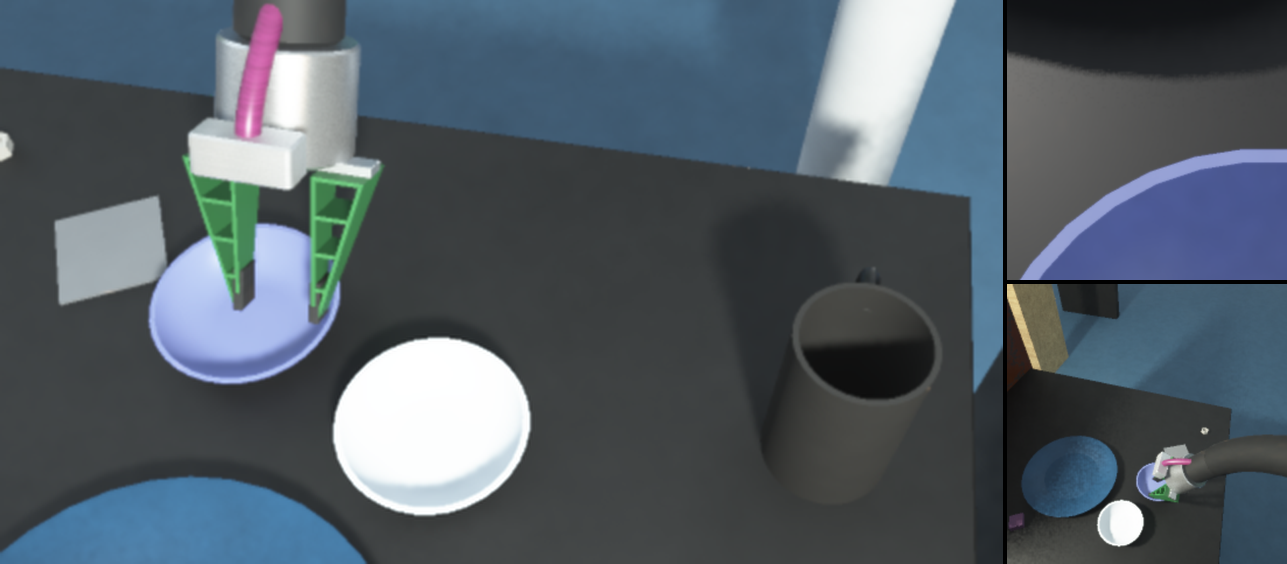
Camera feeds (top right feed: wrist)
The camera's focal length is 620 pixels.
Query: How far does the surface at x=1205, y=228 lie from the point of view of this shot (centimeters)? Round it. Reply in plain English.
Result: The surface at x=1205, y=228 sits 14 centimetres from the camera.
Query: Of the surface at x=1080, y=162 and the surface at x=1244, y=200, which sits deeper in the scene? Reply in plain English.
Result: Between the surface at x=1244, y=200 and the surface at x=1080, y=162, the one that lies farther from the camera is the surface at x=1080, y=162.
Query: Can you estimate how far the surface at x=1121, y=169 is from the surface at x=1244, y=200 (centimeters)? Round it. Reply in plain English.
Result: Going straight from the surface at x=1244, y=200 to the surface at x=1121, y=169 covers 4 centimetres.
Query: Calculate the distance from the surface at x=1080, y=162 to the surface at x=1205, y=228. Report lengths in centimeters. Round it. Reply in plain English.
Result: Taking depth into account, the surface at x=1080, y=162 and the surface at x=1205, y=228 are 4 centimetres apart.
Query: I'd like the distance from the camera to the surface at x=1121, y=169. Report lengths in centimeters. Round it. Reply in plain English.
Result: From the lens, the surface at x=1121, y=169 is about 16 centimetres away.
